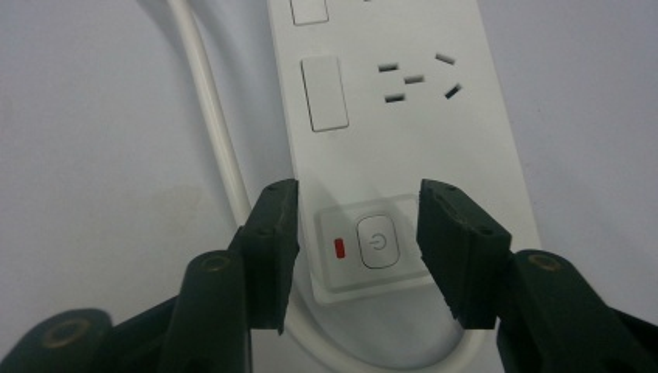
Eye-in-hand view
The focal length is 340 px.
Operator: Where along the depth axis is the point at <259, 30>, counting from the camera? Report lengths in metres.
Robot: Roughly 0.157 m.
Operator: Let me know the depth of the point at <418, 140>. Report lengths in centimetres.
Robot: Roughly 12.5 cm.
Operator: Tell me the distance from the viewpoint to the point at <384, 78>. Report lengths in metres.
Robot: Roughly 0.129 m.
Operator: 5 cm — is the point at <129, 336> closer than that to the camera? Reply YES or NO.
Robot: NO.
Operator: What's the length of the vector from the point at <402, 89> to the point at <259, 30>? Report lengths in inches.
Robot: Roughly 3.0 in.
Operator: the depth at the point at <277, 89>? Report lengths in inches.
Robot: Roughly 6.0 in.
